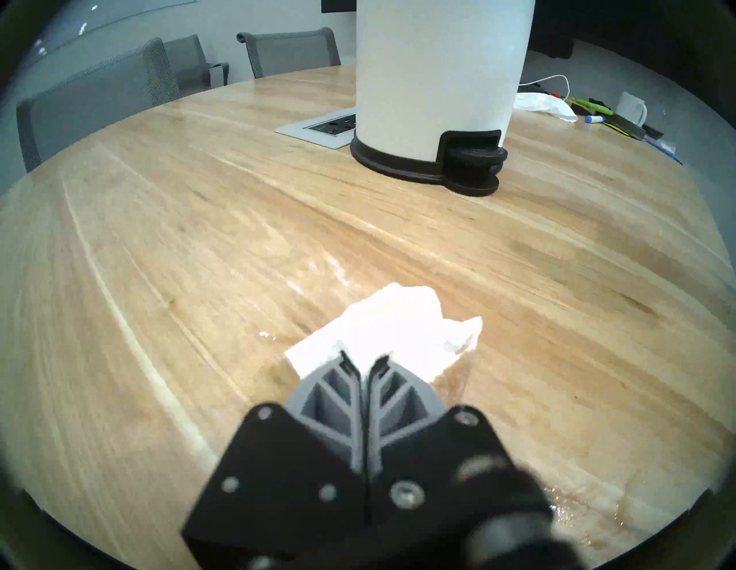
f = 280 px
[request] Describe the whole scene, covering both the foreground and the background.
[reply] A gripper with grey fingers reaches toward a crumpled white tissue on a wooden table that has some wet patches. Behind it stands a white bin with a black base and pedal. Grey mesh chairs are at the far left, and a white mug and some small items sit at the far right.
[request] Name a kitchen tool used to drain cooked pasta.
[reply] A colander
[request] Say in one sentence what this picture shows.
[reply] A robot gripper is at a crumpled white tissue on a wooden table, with a white pedal bin standing behind it.
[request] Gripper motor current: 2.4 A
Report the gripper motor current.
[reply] The gripper motor current is 2.4 A.
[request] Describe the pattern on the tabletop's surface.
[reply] Streaky light wood grain
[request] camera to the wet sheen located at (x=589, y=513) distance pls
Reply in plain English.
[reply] Its depth is about 3.4 inches.
